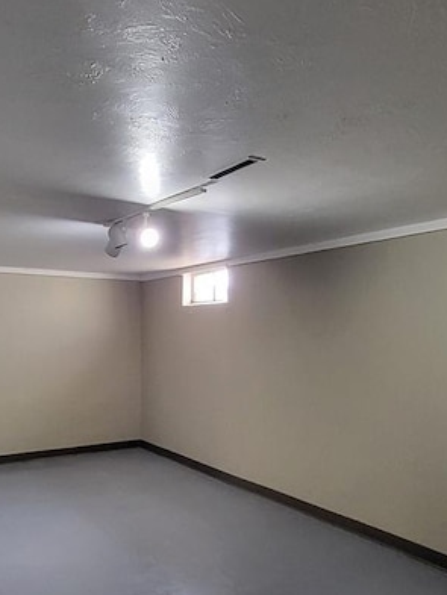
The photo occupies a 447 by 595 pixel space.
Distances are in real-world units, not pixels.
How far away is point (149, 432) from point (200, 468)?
4.21 ft

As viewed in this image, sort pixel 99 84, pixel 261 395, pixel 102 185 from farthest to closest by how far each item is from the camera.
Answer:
1. pixel 261 395
2. pixel 102 185
3. pixel 99 84

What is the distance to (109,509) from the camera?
4.41 meters

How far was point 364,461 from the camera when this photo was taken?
3.95 meters

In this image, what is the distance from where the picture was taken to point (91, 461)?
6047 millimetres

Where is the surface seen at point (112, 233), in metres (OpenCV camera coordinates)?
(-0.74, -0.39, 3.56)

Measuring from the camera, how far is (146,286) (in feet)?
22.7

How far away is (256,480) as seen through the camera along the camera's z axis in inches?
195

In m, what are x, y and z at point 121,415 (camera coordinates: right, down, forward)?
(-1.34, 1.58, 6.75)

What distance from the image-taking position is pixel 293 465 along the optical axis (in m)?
4.56

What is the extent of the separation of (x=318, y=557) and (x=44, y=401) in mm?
3943

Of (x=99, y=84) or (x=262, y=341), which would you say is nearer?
(x=99, y=84)

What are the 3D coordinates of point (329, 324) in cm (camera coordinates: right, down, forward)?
(84, 26, 435)

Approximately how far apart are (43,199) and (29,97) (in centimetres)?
131

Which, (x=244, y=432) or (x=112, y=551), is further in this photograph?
(x=244, y=432)

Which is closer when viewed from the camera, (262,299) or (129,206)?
(129,206)

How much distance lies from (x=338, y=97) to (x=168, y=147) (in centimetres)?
72

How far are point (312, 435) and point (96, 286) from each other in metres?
3.52

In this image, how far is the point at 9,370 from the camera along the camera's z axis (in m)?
6.00

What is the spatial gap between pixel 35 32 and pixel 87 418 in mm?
5719

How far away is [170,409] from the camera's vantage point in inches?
248

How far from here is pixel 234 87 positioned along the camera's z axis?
1.68 m

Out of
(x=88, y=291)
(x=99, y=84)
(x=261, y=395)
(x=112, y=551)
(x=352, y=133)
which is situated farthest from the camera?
(x=88, y=291)
